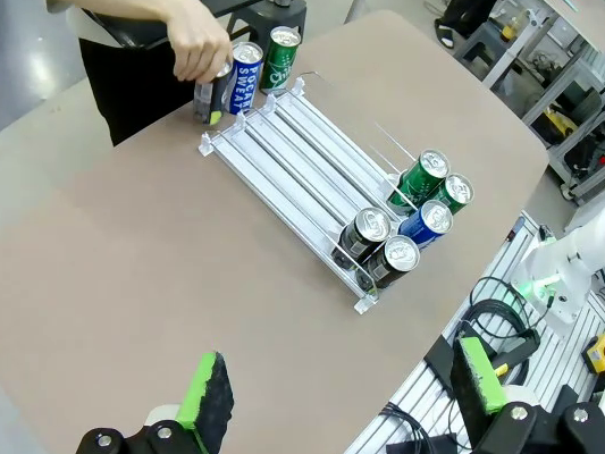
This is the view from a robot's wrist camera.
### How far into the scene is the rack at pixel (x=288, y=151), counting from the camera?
70.6 centimeters.

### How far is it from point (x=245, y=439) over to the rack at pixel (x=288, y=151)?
46.9 centimeters.

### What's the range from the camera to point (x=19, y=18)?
181.6 centimeters.

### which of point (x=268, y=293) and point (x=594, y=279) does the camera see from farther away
Point (x=594, y=279).

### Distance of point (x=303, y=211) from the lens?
66.3 centimeters.

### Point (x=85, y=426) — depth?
45.5 centimeters.

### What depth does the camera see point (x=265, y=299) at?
59.4 centimeters.

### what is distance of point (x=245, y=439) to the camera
50.4 centimeters.

